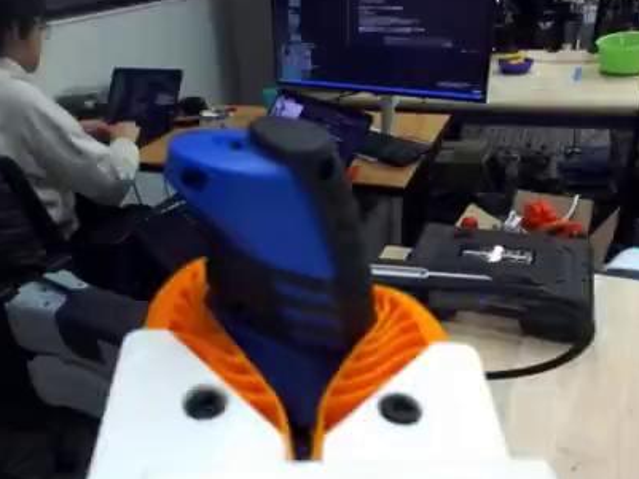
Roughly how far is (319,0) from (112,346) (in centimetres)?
125.9

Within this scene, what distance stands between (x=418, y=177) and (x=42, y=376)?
114.7cm

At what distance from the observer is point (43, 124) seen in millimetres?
1329

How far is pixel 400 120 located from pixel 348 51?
0.35 meters

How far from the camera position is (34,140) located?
4.373 ft

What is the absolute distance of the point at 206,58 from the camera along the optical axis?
3.20 meters

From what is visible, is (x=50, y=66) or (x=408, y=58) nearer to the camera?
(x=408, y=58)

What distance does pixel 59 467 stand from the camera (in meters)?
1.61

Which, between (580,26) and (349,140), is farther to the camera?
(580,26)

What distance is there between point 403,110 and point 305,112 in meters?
0.92

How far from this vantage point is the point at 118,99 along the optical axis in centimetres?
192.2

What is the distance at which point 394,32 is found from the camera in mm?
1423

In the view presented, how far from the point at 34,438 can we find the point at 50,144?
0.93 meters

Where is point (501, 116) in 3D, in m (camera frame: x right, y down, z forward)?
(0.567, -0.386, 1.875)

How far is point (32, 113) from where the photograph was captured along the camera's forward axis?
4.305ft

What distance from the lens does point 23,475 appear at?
1.59 m

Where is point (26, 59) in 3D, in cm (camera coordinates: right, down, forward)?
(-75.0, -46.1, 144.8)

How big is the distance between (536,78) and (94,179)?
1.53 meters

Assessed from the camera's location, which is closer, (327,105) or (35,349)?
(35,349)

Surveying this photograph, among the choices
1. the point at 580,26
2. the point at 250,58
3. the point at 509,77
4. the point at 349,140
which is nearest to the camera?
the point at 349,140

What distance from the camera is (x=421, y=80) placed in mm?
1438

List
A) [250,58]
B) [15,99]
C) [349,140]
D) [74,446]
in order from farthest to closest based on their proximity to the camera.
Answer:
[250,58]
[74,446]
[15,99]
[349,140]

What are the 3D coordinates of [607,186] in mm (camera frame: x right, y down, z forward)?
(1032, -189, 2167)
